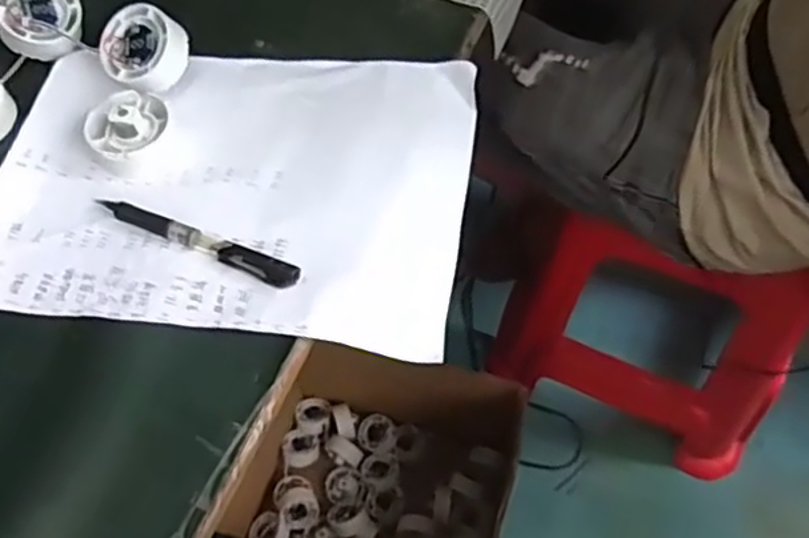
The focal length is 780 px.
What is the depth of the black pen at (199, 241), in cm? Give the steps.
Edges: (99, 202), (297, 281)
True size across the view ≈ 12.8 cm
Size in pixels = √((297 − 99)² + (281 − 202)²) = 213 px
Depth = focal length × true size / size in pixels = 780 × 12.8 / 213 = 46.9 cm
